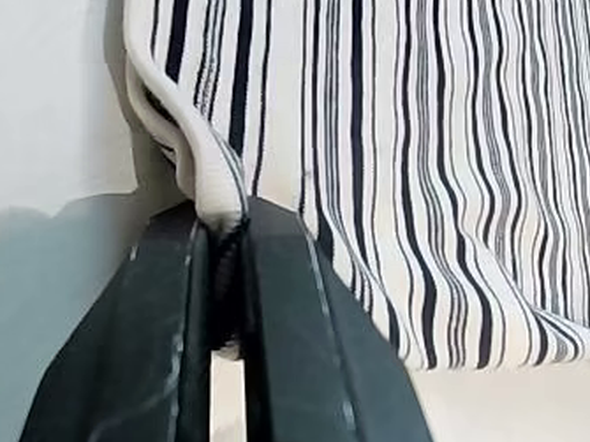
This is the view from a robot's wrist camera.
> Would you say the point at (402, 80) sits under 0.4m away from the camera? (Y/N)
Y
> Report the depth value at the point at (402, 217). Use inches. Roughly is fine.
Its depth is about 6in.
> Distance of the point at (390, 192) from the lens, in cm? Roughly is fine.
About 14cm.
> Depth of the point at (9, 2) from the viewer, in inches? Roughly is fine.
The depth is 3in.
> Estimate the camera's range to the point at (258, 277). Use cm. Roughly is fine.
It's about 7cm away.
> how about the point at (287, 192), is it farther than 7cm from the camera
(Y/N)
Y
